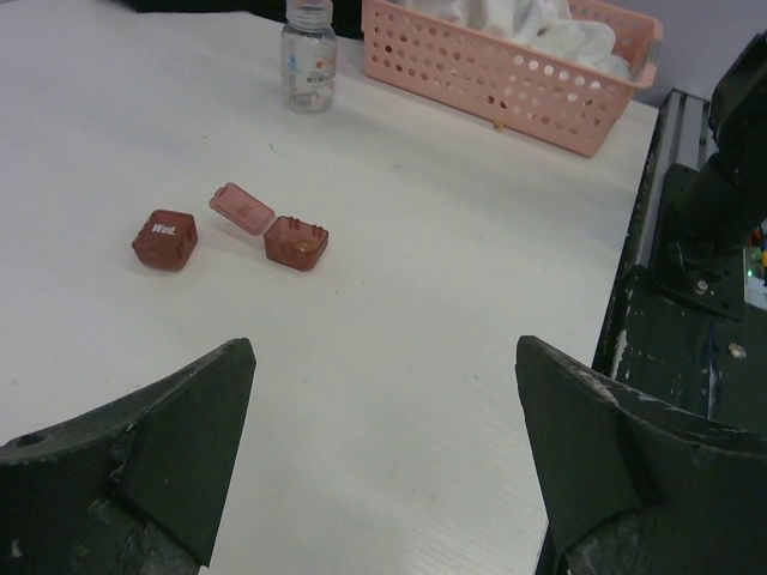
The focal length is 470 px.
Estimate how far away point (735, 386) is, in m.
0.304
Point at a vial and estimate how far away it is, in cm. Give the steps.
Location: (309, 44)
Endpoints: (282, 56), (336, 56)
Apparent span = 336 − 282 = 54 px
Real span ≈ 4.8 cm
Distance from the camera = focal length × real span / apparent span = 470 × 4.8 / 54 = 41.8 cm
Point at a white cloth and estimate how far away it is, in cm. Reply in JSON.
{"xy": [542, 24], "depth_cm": 51.2}
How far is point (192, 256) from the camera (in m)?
0.319
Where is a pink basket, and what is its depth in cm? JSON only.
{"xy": [563, 102], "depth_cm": 44.4}
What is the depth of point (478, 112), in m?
0.489
